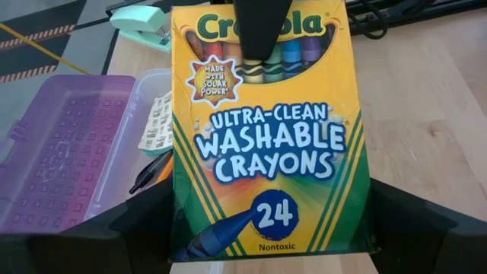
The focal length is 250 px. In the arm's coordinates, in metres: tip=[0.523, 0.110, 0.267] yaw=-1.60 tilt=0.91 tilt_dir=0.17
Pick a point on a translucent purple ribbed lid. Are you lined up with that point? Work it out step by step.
Translucent purple ribbed lid: at (65, 164)
Spot straight below the gripper: (268, 182)
Error right in the picture ≈ -0.254 m
Error up in the picture ≈ 0.082 m
Picture right, in the arm's axes = (cos(yaw), sin(yaw)) = (cos(-1.60), sin(-1.60)) = (-0.029, -1.000)
Picture up, in the arm's axes = (-sin(yaw), cos(yaw)) = (1.000, -0.029)
Move = error right * picture right + error up * picture up = -0.254 * (-0.029, -1.000) + 0.082 * (1.000, -0.029) = (0.089, 0.252) m
New position = tip + move = (0.523, 0.110) + (0.089, 0.252) = (0.612, 0.362) m
Distance to move = sqrt(0.089^2 + 0.252^2) = 0.267 m
Lined up (within 0.02 m)? 0.267 >= 0.02, so no
